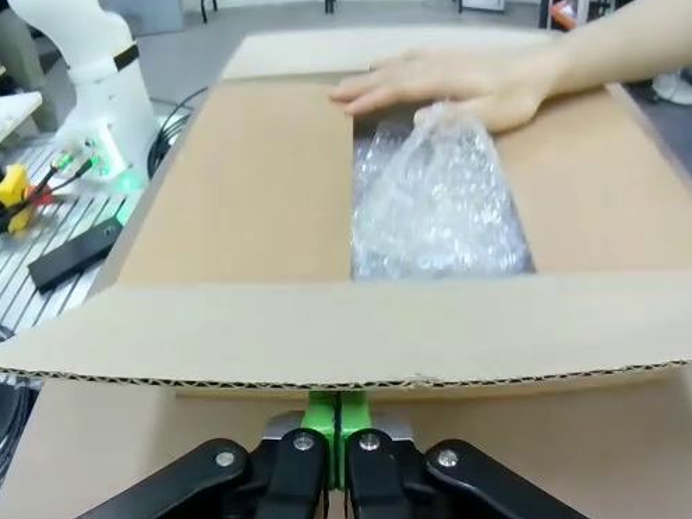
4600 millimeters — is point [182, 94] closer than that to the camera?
yes
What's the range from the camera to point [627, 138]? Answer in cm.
32.6
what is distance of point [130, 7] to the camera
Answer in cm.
341.7
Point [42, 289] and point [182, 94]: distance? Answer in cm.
235.2
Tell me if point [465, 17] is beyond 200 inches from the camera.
no
